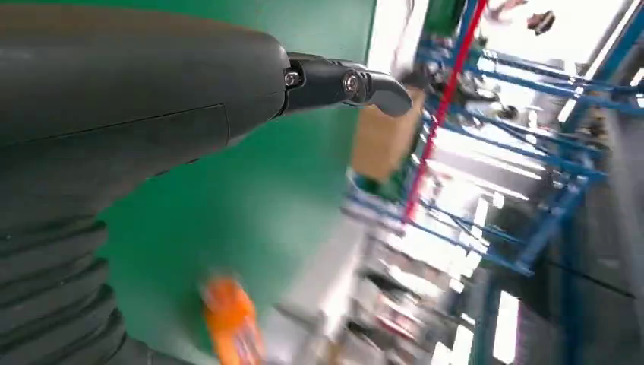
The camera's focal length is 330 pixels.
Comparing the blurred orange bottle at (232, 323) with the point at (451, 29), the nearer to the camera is the blurred orange bottle at (232, 323).
